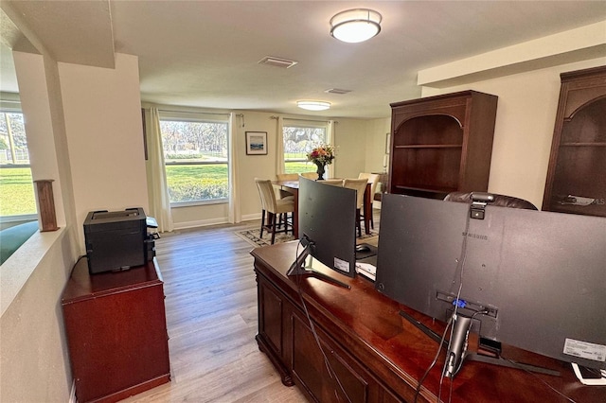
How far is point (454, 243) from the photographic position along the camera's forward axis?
92cm

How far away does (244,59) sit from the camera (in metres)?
2.50

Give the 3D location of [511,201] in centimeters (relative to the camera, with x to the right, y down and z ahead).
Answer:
(113, 0, 155)

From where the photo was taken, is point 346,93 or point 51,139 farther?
point 346,93

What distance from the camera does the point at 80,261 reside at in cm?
206

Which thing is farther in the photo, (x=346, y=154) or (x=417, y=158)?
(x=346, y=154)

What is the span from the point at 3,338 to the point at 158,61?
239 centimetres

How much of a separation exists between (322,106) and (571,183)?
10.9 ft

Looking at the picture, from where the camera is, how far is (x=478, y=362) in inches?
36.3

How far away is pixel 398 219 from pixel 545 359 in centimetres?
65

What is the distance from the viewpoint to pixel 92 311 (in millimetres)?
1604

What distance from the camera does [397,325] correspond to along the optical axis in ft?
3.65

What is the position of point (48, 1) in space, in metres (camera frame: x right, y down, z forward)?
(-1.09, -0.86, 1.23)

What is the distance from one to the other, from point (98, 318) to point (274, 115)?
16.5 feet

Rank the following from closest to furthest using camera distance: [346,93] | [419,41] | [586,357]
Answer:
1. [586,357]
2. [419,41]
3. [346,93]

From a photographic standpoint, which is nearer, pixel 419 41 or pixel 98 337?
pixel 98 337

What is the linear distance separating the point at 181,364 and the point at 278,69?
2.64 m

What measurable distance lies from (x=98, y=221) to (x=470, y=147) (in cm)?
287

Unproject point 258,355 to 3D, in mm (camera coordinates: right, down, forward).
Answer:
(-328, 1123, 2100)

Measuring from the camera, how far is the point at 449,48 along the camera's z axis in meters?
2.25

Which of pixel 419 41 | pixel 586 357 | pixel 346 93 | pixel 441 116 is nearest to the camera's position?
pixel 586 357

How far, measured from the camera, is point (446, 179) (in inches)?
121

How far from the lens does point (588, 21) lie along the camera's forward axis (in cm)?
178
